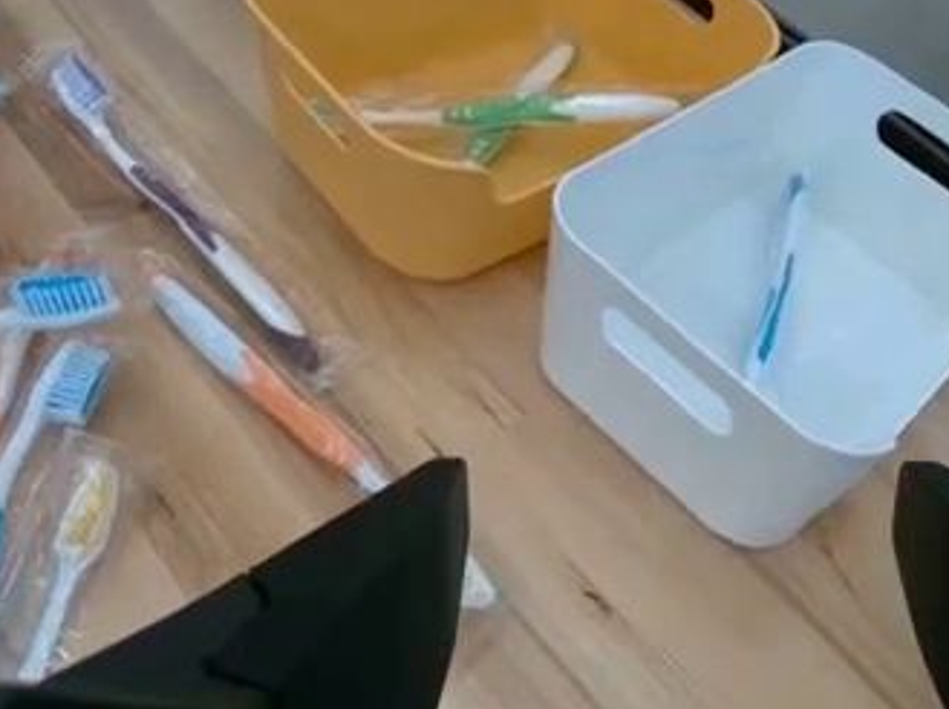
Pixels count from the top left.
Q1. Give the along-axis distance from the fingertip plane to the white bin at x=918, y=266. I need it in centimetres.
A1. The white bin at x=918, y=266 is 31.8 centimetres ahead.

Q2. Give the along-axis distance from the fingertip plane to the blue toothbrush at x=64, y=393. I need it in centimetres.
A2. The blue toothbrush at x=64, y=393 is 18.1 centimetres ahead.

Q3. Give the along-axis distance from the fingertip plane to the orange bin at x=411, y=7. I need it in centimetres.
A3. The orange bin at x=411, y=7 is 35.9 centimetres ahead.

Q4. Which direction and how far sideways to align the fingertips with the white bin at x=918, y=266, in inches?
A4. That's 5.4 inches right.

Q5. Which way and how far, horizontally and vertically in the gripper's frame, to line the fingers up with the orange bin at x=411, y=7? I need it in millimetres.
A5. To line the gripper up with the orange bin at x=411, y=7 in its own frame, it should move 95 millimetres left and 47 millimetres up.

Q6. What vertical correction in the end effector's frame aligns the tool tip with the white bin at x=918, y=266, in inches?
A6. The up/down move of the end effector in its own frame that lines it up with the white bin at x=918, y=266 is 2.5 inches down.

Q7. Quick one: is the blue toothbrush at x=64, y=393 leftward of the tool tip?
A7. yep

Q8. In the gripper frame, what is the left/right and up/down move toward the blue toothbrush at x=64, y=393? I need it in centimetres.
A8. The gripper should go 18.3 centimetres left and 6.7 centimetres down.

